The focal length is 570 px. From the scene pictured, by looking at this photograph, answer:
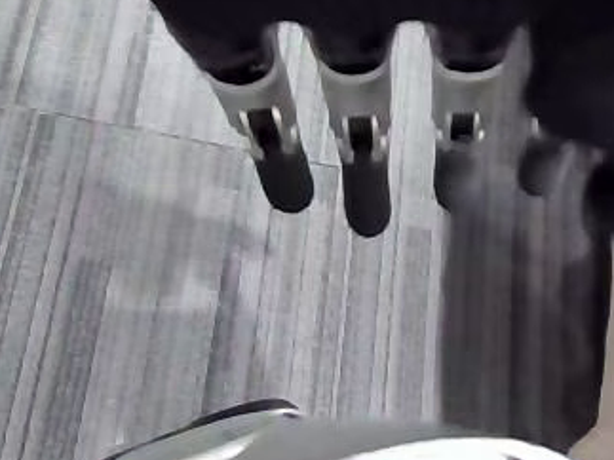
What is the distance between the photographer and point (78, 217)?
625 mm

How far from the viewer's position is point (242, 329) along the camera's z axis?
60.3 cm

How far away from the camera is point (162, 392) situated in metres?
0.565

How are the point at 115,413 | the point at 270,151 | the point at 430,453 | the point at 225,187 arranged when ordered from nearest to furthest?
the point at 430,453 → the point at 270,151 → the point at 115,413 → the point at 225,187

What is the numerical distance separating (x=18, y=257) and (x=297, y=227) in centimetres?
26.8

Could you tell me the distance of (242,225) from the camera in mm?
652

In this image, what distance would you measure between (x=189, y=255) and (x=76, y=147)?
0.157 meters

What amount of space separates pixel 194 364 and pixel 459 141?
1.569 ft

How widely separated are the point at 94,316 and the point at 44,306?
1.68 inches

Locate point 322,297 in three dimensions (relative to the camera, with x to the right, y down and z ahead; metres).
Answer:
(0.017, 0.074, 0.632)

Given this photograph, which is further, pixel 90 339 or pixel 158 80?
pixel 158 80

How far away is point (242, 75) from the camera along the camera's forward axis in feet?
0.425

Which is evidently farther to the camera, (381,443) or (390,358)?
(390,358)

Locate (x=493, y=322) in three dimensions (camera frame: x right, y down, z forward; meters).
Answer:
(0.222, 0.109, 0.655)

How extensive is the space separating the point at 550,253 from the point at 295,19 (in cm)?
70.0

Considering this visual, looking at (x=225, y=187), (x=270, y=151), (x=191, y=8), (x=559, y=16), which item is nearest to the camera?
(x=559, y=16)

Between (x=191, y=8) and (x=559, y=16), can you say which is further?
(x=191, y=8)

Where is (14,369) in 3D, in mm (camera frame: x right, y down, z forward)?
(-259, 129, 559)

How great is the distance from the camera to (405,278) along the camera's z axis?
659 mm

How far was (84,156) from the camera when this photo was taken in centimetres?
65.2

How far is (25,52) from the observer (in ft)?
2.258

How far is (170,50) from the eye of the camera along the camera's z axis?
2.360 ft

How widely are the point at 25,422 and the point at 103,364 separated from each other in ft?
0.257
